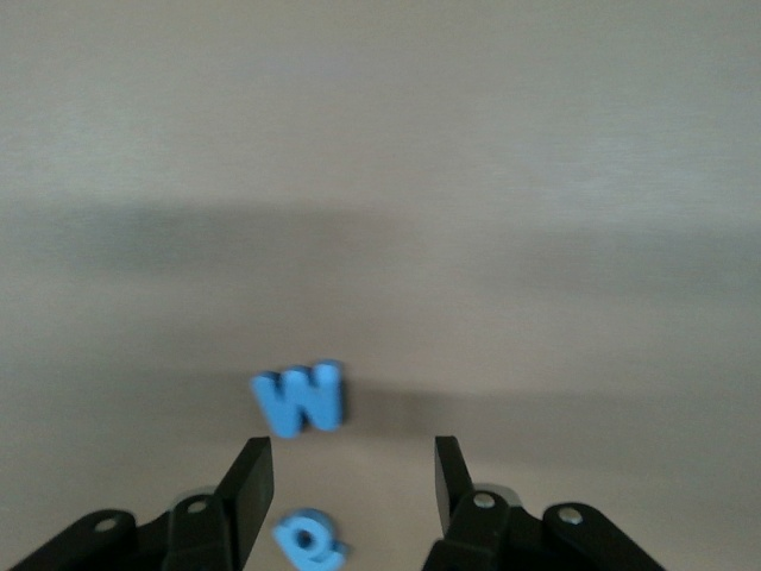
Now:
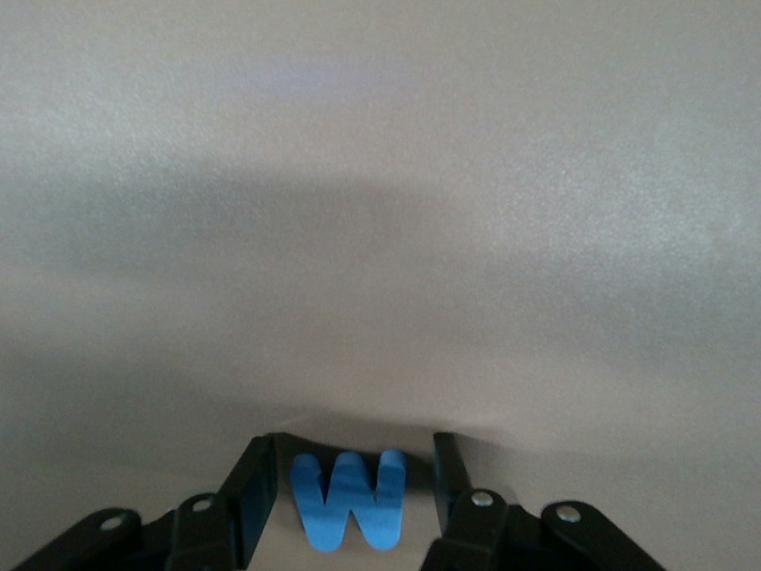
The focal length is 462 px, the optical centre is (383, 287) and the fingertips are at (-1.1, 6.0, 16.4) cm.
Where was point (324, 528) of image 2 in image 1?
[282, 415]
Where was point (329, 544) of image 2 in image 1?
[288, 427]
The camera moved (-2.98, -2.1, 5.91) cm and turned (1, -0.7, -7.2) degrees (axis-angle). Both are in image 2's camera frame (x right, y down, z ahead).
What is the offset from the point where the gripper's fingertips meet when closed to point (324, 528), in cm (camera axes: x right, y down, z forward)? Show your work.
Same point in image 1: (282, 415)
Lens distortion: small
Corrected for the turn = (282, 415) rotated by (-1, 0.7, 7.2) degrees = (272, 410)
Parallax in y = 410 - 528 = -118 px
Pixels from centre = 410 - 287 = 123 px
Depth = (focal length * move down - pixels from centre * move ahead) / parallax = (462 * (-2.1) - 123 * 5.91) / (-118) = (-970.2 - 726.93) / (-118) = -1697.13 / (-118) = 14.4 cm
Right of the camera = (x - centre x) * depth / focal length = (324 - 383) * 14.4 / 462 = -1.8 cm
Down from the camera = (y - centre y) * depth / focal length = (528 - 287) * 14.4 / 462 = 7.5 cm
Offset = (right, down, depth) - fingertips = (-1.8, 7.5, 14.4) - (-1.1, 6.0, 16.4) = (-0.7, 1.5, -2.0) cm
Between the fingers? maybe
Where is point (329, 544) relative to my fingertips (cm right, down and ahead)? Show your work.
Same point in image 1: (288, 427)
Lens distortion: small
Corrected for the turn = (288, 427) rotated by (-1, 0.7, 7.2) degrees = (276, 423)
Parallax in y = 423 - 544 = -121 px
Pixels from centre = 423 - 287 = 136 px
Depth = (focal length * move down - pixels from centre * move ahead) / parallax = (462 * (-2.1) - 136 * 5.91) / (-121) = (-970.2 - 803.76) / (-121) = -1773.96 / (-121) = 14.7 cm
Right of the camera = (x - centre x) * depth / focal length = (329 - 383) * 14.7 / 462 = -1.7 cm
Down from the camera = (y - centre y) * depth / focal length = (544 - 287) * 14.7 / 462 = 8.2 cm
Offset = (right, down, depth) - fingertips = (-1.7, 8.2, 14.7) - (-1.1, 6.0, 16.4) = (-0.6, 2.2, -1.7) cm
Between the fingers? no
